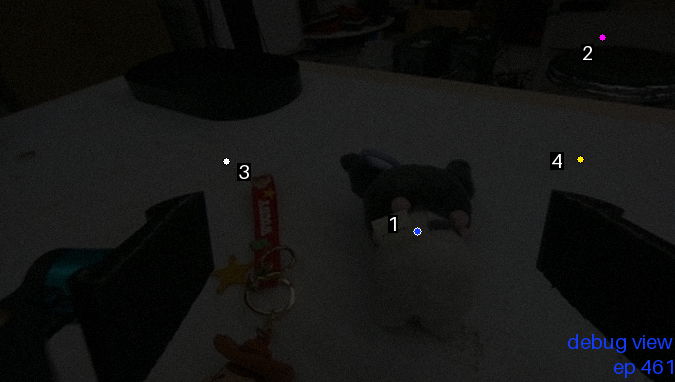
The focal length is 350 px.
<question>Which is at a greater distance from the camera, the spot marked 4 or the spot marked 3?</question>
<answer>the spot marked 3</answer>
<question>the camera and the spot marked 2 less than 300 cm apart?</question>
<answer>yes</answer>
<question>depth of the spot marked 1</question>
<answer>about 16.3 cm</answer>
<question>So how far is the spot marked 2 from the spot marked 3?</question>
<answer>about 185.8 cm</answer>
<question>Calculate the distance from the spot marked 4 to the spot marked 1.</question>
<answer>about 20.3 cm</answer>
